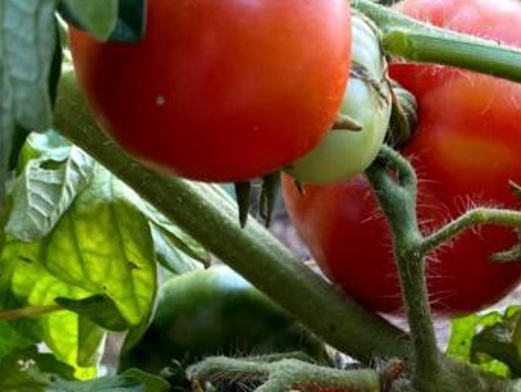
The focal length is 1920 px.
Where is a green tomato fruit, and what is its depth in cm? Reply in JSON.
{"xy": [354, 112], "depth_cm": 43.4}
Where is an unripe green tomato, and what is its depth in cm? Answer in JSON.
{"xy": [214, 324], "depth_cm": 54.8}
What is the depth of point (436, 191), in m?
0.501
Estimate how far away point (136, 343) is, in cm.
56.5
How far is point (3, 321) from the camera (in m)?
0.580
